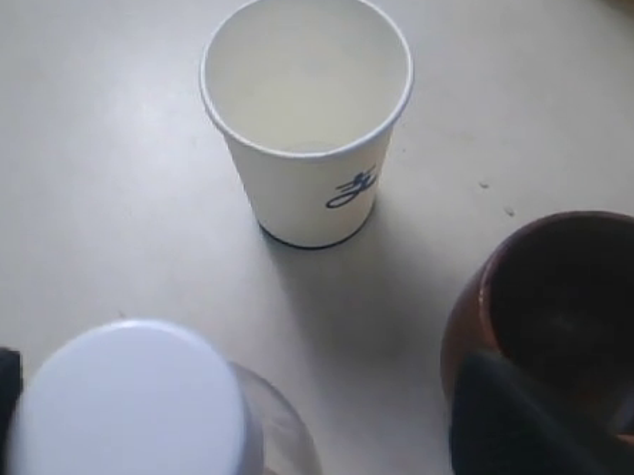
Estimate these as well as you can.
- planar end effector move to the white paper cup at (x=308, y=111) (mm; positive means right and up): (31, 5)
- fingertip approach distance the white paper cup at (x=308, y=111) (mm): 204
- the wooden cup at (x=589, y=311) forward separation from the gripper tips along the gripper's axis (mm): 105
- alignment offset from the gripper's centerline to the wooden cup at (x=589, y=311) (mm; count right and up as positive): (116, -41)
